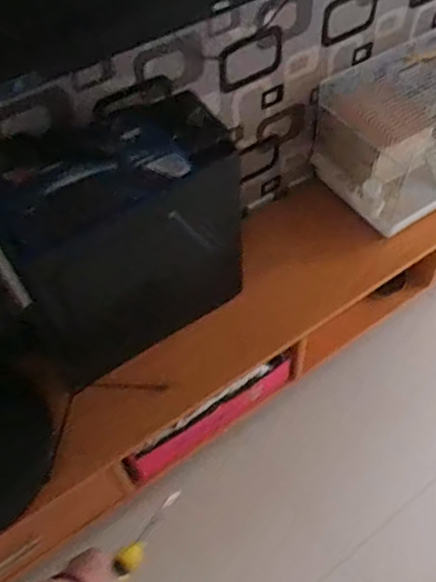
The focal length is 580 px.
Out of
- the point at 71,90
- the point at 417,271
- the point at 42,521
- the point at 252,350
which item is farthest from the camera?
the point at 417,271

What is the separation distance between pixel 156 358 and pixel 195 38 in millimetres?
668

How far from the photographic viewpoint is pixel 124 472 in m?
1.290

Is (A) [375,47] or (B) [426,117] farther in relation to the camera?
(B) [426,117]

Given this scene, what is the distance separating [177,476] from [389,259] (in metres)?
0.724

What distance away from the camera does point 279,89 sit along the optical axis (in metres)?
1.312

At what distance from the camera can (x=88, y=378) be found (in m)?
1.326

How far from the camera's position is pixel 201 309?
134.8 cm

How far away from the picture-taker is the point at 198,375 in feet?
4.269

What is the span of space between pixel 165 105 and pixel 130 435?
66.9 cm

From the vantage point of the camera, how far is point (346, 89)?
1435mm

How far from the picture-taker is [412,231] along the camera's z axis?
142.8 centimetres

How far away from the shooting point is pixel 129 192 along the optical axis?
1.004 metres

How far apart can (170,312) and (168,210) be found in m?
0.316

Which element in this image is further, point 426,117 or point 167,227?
point 426,117

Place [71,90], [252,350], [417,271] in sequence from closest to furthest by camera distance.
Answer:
[71,90]
[252,350]
[417,271]

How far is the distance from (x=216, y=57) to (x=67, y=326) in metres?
0.603

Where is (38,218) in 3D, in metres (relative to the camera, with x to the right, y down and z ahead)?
(-0.306, -0.123, 1.029)

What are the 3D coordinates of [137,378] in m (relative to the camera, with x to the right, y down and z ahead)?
(-0.174, 0.191, 1.283)

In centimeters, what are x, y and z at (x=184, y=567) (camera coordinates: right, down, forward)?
(-7.4, 62.8, 132.8)

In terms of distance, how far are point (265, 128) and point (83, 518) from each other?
96.3cm

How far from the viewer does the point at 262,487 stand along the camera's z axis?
4.619 ft

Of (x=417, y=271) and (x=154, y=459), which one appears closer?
(x=154, y=459)
